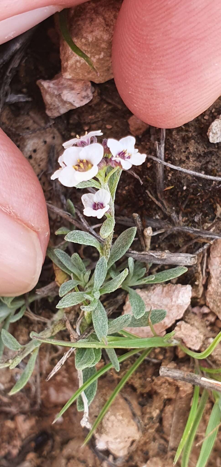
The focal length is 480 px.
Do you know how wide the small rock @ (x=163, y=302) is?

9 mm

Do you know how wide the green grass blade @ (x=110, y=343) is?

2 mm

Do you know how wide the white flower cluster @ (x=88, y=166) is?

13 mm

